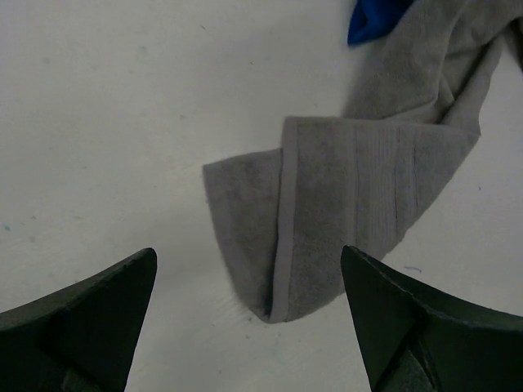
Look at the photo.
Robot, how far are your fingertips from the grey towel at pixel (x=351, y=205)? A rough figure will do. 18cm
